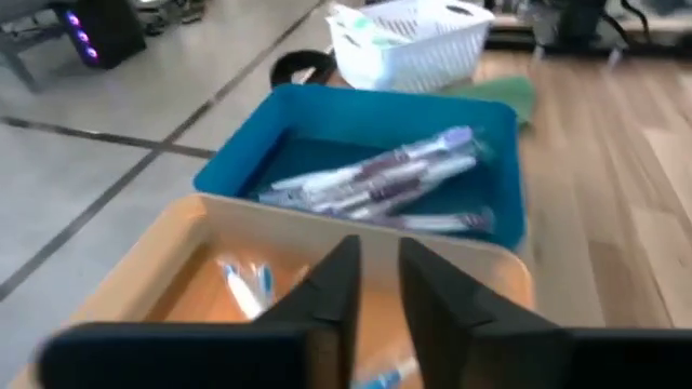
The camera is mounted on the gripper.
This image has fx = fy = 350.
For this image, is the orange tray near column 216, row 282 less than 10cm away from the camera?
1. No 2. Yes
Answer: 1
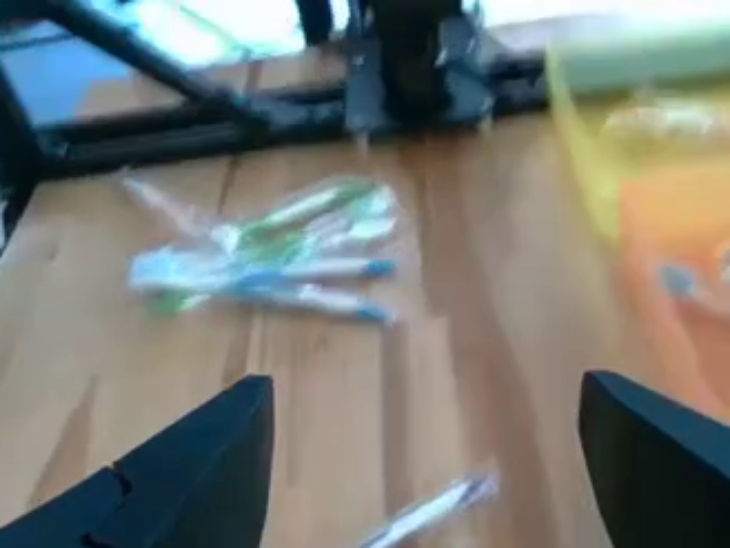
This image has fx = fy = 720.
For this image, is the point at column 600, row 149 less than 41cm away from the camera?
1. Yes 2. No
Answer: 2
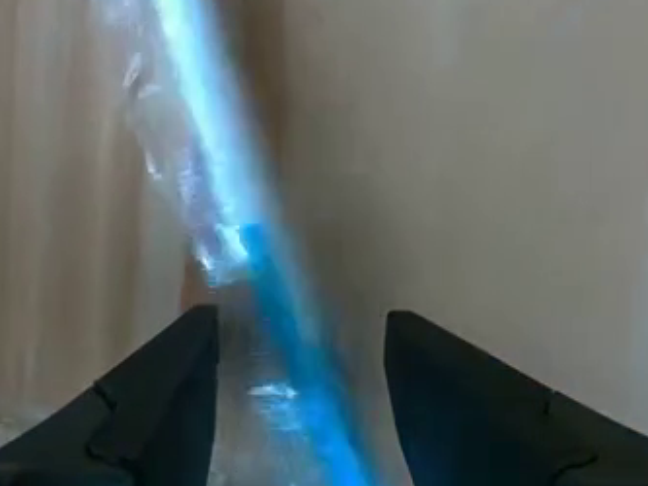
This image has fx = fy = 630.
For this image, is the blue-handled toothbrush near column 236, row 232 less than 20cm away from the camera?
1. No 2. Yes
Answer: 2
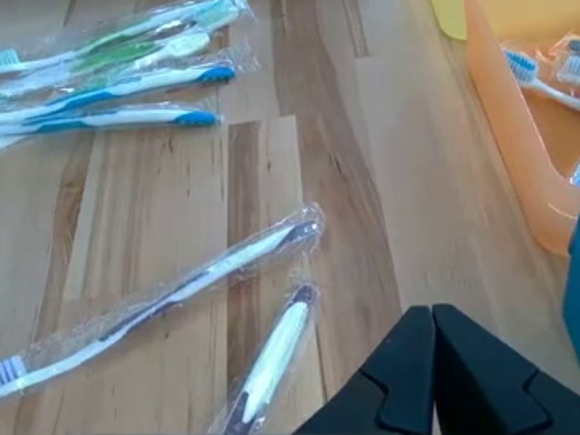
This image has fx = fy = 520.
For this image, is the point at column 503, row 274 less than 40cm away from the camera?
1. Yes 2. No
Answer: 1
